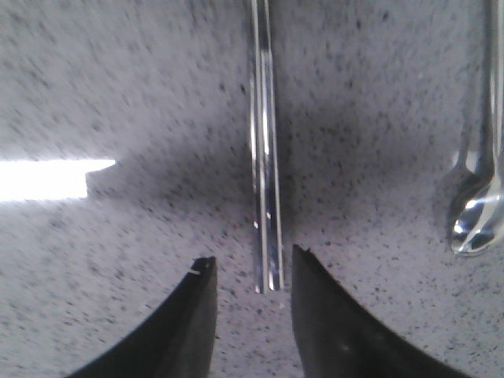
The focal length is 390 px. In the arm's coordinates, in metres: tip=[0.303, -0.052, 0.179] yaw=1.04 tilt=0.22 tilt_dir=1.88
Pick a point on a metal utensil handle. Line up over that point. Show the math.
Metal utensil handle: at (268, 263)
Going straight down, the gripper lands at: (236, 219)
Error right in the picture ≈ 0.015 m
Error up in the picture ≈ -0.024 m
Picture right, in the arm's axes = (cos(yaw), sin(yaw)) = (cos(1.04), sin(1.04)) = (0.506, 0.862)
Picture up, in the arm's axes = (-sin(yaw), cos(yaw)) = (-0.862, 0.506)
Move = error right × picture right + error up × picture up = 0.015 × (0.506, 0.862) + (-0.024) × (-0.862, 0.506) = (0.028, 0.001) m
Goal = tip + move = (0.303, -0.052) + (0.028, 0.001) = (0.331, -0.051) m
Distance to move = √(0.028² + 0.001²) = 0.028 m
Lined up before moving (within 0.02 m)? 0.028 ≥ 0.02, so no
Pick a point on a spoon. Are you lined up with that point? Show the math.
Spoon: at (478, 227)
Going straight down, the gripper lands at: (236, 219)
Error right in the picture ≈ 0.124 m
Error up in the picture ≈ -0.012 m
Picture right, in the arm's axes = (cos(yaw), sin(yaw)) = (cos(1.04), sin(1.04)) = (0.506, 0.862)
Picture up, in the arm's axes = (-sin(yaw), cos(yaw)) = (-0.862, 0.506)
Move = error right × picture right + error up × picture up = 0.124 × (0.506, 0.862) + (-0.012) × (-0.862, 0.506) = (0.073, 0.101) m
Goal = tip + move = (0.303, -0.052) + (0.073, 0.101) = (0.376, 0.049) m
Distance to move = √(0.073² + 0.101²) = 0.125 m
Lined up (within 0.02 m)? 0.125 ≥ 0.02, so no
